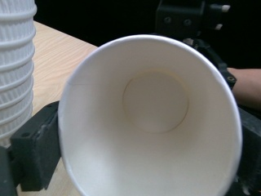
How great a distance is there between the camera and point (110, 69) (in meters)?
0.085

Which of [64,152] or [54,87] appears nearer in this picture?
[64,152]

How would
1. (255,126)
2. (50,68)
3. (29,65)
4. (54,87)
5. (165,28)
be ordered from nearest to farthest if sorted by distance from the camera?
1. (255,126)
2. (29,65)
3. (165,28)
4. (54,87)
5. (50,68)

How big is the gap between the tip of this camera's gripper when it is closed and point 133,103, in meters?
0.012

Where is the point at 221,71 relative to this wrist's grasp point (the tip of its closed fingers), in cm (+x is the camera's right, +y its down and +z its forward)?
(7.6, -3.0, 4.8)

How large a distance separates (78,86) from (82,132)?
24 mm

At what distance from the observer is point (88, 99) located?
8.7 cm

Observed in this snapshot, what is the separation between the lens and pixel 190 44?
0.614ft

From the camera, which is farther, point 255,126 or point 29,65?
point 29,65

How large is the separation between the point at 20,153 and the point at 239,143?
7.6 centimetres

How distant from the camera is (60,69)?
35.3 cm

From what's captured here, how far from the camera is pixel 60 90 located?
0.982ft

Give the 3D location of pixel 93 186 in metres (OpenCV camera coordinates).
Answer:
(-0.017, 0.040, 0.079)

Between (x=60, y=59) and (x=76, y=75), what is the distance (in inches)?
13.84

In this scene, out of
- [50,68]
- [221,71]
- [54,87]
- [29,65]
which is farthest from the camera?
[50,68]

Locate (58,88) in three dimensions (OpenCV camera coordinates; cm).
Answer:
(-12.6, -1.6, 30.1)

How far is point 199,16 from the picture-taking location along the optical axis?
168 mm

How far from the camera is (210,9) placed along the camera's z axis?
0.180 meters

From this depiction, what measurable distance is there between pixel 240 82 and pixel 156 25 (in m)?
0.260

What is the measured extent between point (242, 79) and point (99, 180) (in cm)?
37.3

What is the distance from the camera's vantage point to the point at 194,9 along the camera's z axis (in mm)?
168

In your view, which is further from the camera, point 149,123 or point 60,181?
point 60,181

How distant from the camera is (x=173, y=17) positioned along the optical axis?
175mm

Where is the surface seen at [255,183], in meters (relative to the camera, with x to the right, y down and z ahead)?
(0.043, 0.029, 0.063)

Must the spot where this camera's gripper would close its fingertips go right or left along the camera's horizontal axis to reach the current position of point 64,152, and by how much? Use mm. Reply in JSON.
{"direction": "left", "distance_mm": 33}

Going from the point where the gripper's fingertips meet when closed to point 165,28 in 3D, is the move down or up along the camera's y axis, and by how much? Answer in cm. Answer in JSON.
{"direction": "up", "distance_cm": 7.8}
